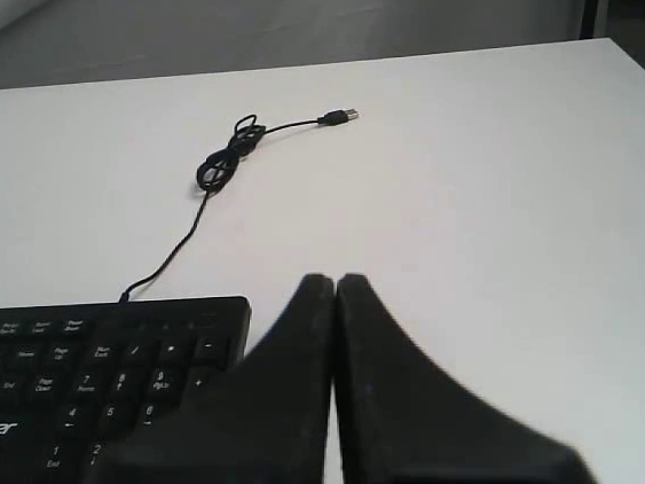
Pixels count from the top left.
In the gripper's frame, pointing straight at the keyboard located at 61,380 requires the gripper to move down.
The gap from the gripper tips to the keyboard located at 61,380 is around 22.2 cm.
